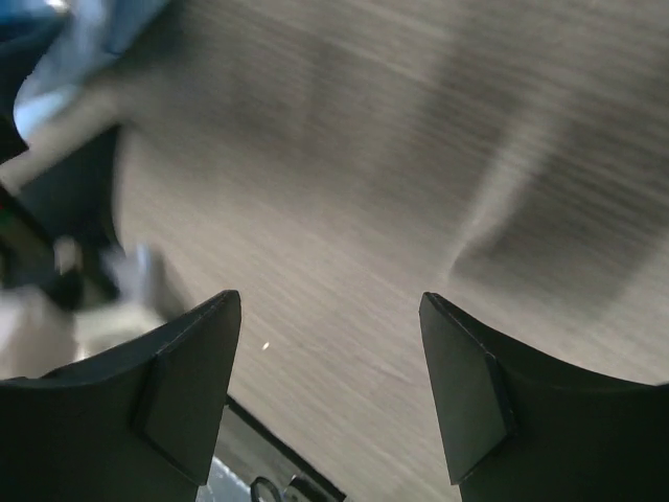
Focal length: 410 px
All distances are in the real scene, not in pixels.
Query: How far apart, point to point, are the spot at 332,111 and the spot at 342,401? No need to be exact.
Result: Just about 17 centimetres.
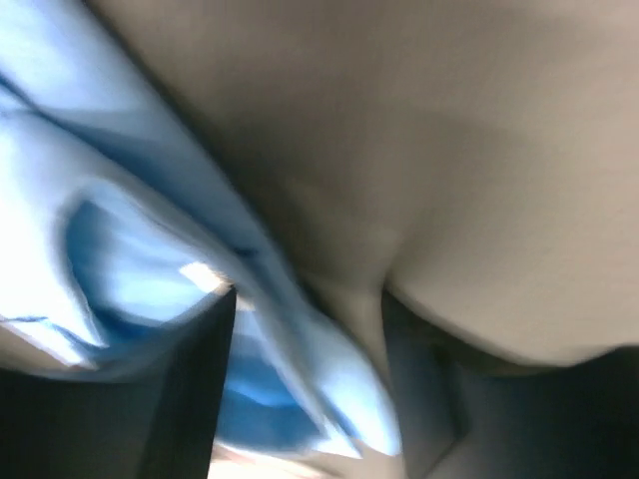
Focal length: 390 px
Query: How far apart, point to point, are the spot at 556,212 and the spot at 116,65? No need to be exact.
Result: Just about 12 centimetres.
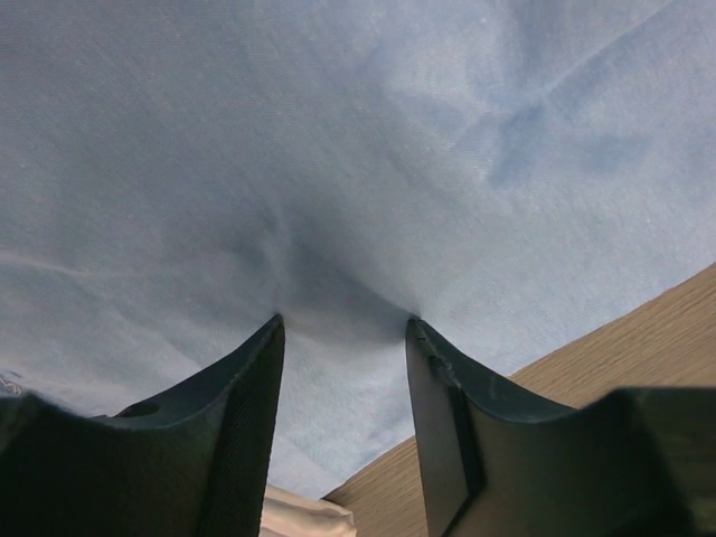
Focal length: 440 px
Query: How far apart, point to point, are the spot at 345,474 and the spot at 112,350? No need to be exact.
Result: Just about 12 centimetres.
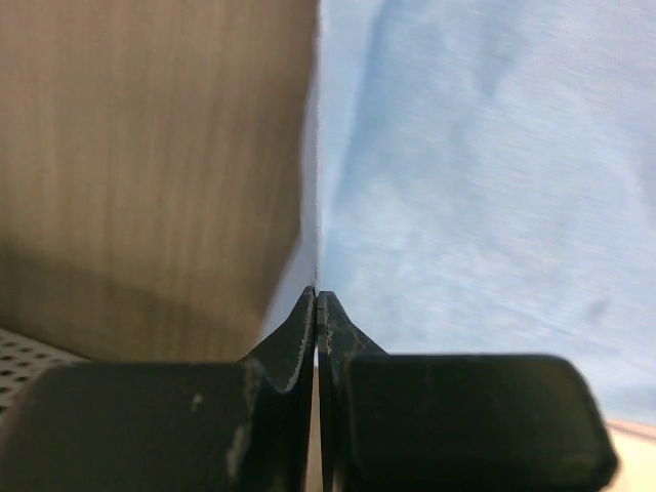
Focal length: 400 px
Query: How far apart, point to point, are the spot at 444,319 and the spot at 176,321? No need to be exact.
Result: Just about 17 centimetres.
